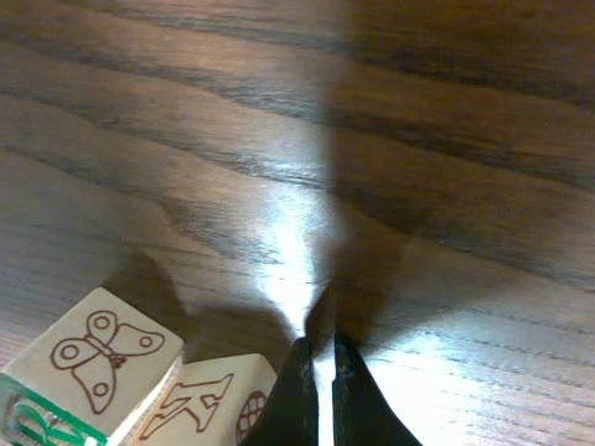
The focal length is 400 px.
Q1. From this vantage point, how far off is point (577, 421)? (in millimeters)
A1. 85 mm

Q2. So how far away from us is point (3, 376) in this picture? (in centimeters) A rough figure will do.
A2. 9 cm

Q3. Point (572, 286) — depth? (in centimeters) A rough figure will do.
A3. 7 cm

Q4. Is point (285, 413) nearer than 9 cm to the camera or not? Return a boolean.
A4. true

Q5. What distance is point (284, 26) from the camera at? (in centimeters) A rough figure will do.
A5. 7 cm

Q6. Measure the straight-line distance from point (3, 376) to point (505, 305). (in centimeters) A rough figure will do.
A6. 11 cm

